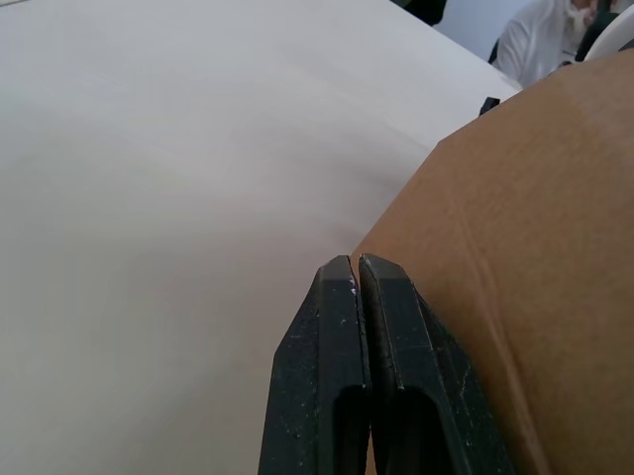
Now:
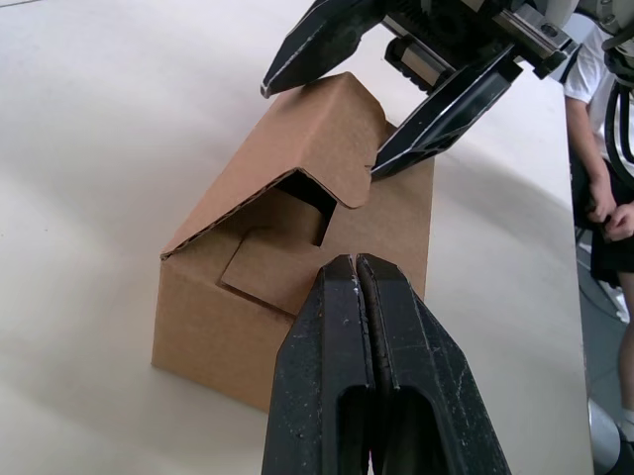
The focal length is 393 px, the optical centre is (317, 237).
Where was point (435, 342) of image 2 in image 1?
on the gripper
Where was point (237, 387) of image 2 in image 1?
out of view
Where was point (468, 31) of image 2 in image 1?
out of view
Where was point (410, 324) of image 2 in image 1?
on the gripper
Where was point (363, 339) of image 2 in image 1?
on the gripper
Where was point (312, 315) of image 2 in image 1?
on the gripper
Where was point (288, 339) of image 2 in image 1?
on the gripper
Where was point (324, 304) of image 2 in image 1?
on the gripper
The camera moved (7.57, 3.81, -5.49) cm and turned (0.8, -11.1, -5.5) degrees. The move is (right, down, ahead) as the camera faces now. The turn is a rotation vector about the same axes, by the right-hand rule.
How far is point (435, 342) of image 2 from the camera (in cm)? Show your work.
Match in image 1: it moves with the camera, so can't triangulate
Estimated depth ≈ 6.4 cm
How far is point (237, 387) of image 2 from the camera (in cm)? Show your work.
Match in image 1: out of view, so can't triangulate
Estimated depth ≈ 12.0 cm
